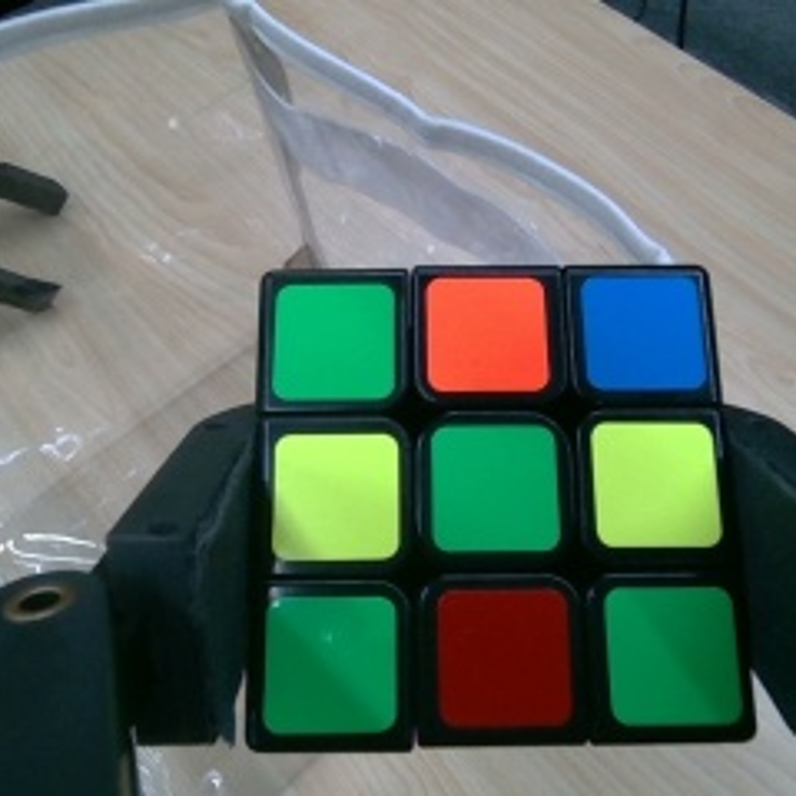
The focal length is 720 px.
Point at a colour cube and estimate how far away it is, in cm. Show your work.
Location: (499, 592)
Edge pixels: (490, 268), (499, 739)
Apparent span = sqrt((499 - 490)^2 + (739 - 268)^2) = 471 px
Actual span ≈ 5.6 cm
Distance from the camera = focal length * actual span / apparent span = 720 * 5.6 / 471 = 8.6 cm
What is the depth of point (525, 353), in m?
0.091
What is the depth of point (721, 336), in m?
0.421
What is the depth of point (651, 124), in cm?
49.8
